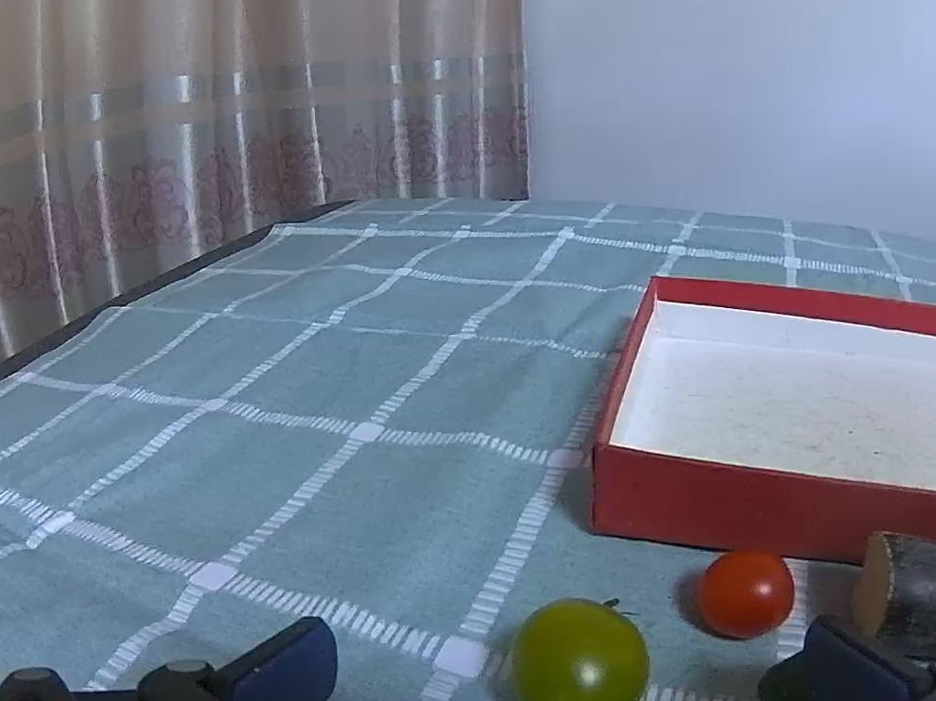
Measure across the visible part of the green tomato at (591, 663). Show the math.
Actual size ≈ 3.2 cm
Opposite edges: (514, 686), (646, 648)
Size in pixels = √((646 - 514)² + (686 - 648)²) = 137 px
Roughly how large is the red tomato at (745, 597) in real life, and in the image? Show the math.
Actual size ≈ 2.5 cm
Opposite edges: (745, 551), (745, 638)
Size in pixels = 638 - 551 = 87 px
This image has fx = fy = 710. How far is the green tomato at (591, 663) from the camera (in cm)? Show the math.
Distance from the camera = focal length × actual size / size in pixels = 710 × 3.2 / 137 = 16.6 cm
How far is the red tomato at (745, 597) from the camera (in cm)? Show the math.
Distance from the camera = focal length × actual size / size in pixels = 710 × 2.5 / 87 = 20.4 cm
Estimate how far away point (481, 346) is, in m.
0.37
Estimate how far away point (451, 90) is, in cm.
119.6
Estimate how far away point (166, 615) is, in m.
0.19
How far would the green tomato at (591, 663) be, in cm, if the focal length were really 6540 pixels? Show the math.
Distance from the camera = focal length × actual size / size in pixels = 6540 × 3.2 / 137 = 152.8 cm
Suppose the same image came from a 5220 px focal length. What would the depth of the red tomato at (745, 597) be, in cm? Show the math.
Distance from the camera = focal length × actual size / size in pixels = 5220 × 2.5 / 87 = 150.0 cm
